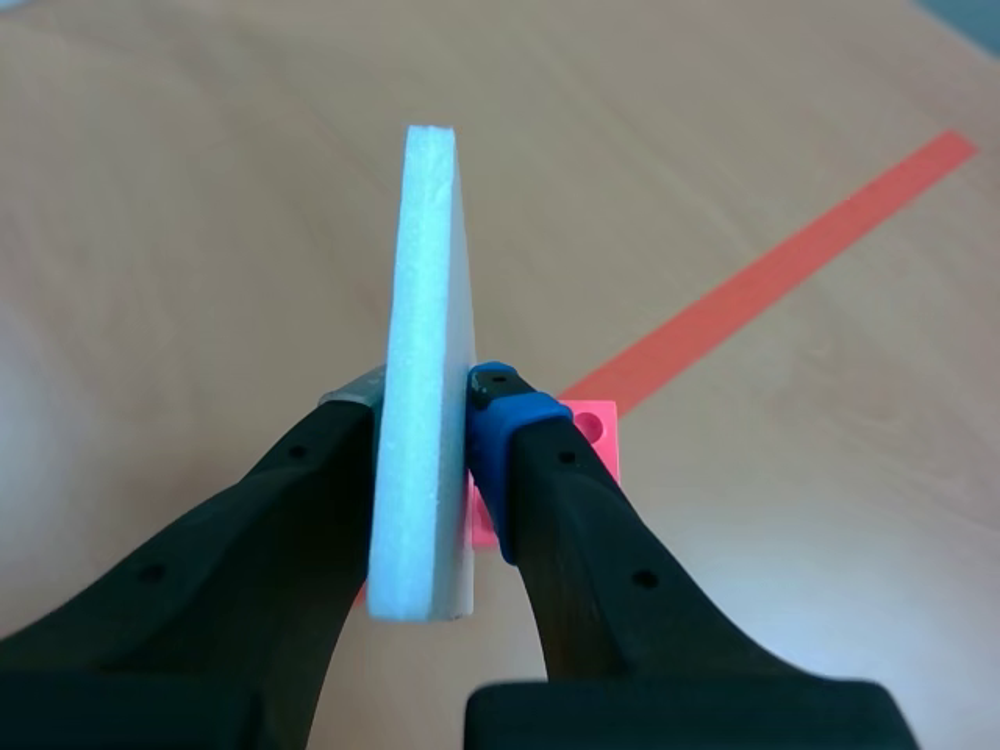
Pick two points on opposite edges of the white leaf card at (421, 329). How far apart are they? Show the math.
True size ≈ 7.1 cm
Edge pixels: (420, 621), (423, 125)
Size in pixels = sqrt((423 - 420)^2 + (621 - 125)^2) = 496 px
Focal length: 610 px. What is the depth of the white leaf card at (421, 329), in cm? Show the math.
Distance = focal length * true size / size in pixels = 610 * 7.1 / 496 = 8.7 cm
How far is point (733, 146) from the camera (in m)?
0.31
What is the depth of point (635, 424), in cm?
22.6
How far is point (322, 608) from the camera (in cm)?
9.1
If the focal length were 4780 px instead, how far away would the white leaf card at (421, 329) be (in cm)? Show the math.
Distance = focal length * true size / size in pixels = 4780 * 7.1 / 496 = 68.4 cm
